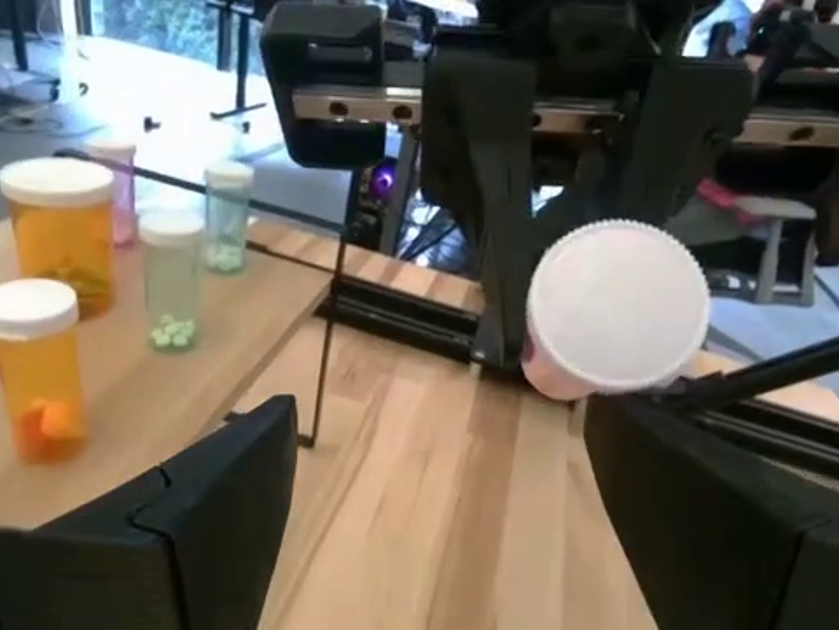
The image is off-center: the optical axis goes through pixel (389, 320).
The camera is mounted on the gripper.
Query: I'm trying to figure out where the small orange bottle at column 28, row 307 is compared to the tips of the gripper fingers. Can you give me x, y, z in inches? The axes follow the camera: x forward, y left, z up.
Result: [2.5, 4.8, 0.9]
